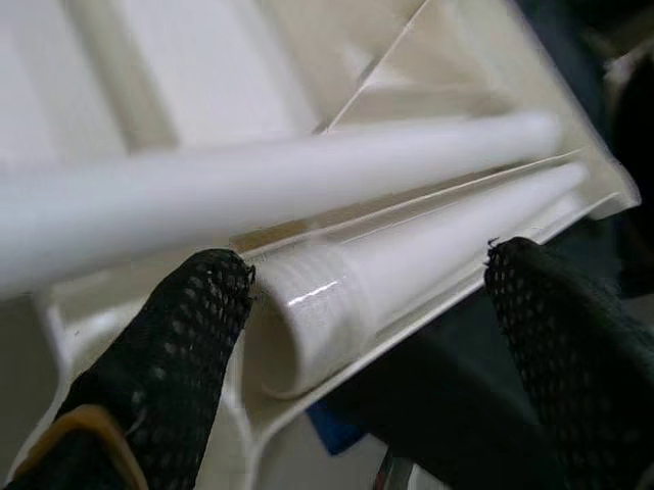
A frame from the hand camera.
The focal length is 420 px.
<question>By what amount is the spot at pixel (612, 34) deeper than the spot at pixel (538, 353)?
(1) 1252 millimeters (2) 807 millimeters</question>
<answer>(2) 807 millimeters</answer>
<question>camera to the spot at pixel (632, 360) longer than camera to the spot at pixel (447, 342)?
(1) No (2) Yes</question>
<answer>(1) No</answer>
